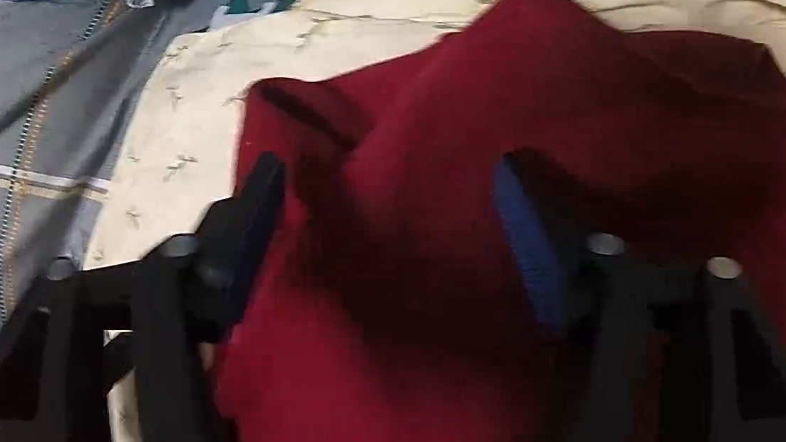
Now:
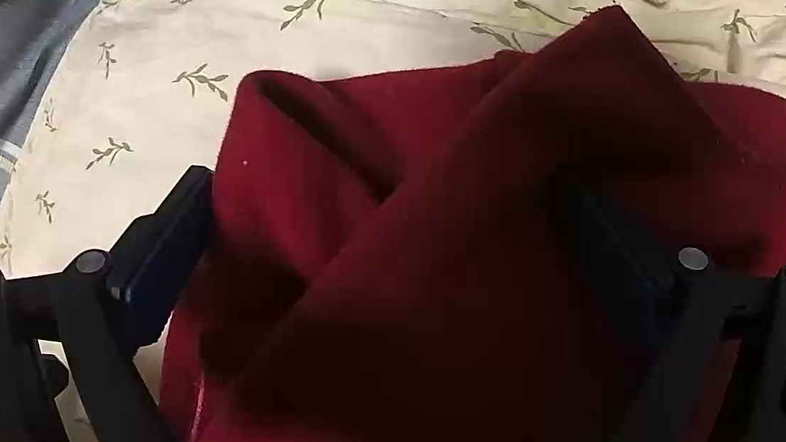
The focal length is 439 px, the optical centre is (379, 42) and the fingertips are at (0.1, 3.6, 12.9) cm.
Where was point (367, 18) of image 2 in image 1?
[360, 33]
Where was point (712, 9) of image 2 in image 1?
out of view
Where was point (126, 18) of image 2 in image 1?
[186, 65]
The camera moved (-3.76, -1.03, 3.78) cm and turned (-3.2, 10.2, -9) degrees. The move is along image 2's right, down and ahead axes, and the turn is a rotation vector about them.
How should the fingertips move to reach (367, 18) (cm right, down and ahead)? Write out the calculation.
Match in image 1: (360, 33)
Lens distortion: small
Without the rotation = (360, 33) rotated by (3.2, -10.2, 9) degrees = (284, -1)
Disparity in x = 284 − 367 = -83 px
Pixels from centre = 284 − 379 = -95 px
Depth = (focal length × move right − pixels from centre × move ahead) ÷ disparity = (439 × (-3.76) − (-95) × 3.78) ÷ (-83) = (-1650.64 − (-359.1)) ÷ (-83) = -1291.54 ÷ (-83) = 15.6 cm
Right of the camera = (x − centre x) × depth ÷ focal length = (367 − 379) × 15.6 ÷ 439 = -0.4 cm
Down from the camera = (y − centre y) × depth ÷ focal length = (18 − 42) × 15.6 ÷ 439 = -0.9 cm
From the fingertips = (right, down, depth) − fingertips = (-0.4, -0.9, 15.6) − (0.1, 3.6, 12.9) = (-0.5, -4.5, 2.7) cm
Is that point where the fingertips would close? no
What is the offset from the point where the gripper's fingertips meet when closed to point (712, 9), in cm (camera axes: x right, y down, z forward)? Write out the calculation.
Match in image 1: out of view, so can't triangulate
Depth ≈ 13.6 cm
Right of the camera ≈ 13.2 cm
Down from the camera ≈ -1.3 cm
From the fingertips = (right, down, depth) − fingertips = (13.2, -1.3, 13.6) − (0.1, 3.6, 12.9) = (13.1, -4.9, 0.7) cm
Is that point where the fingertips would close? no
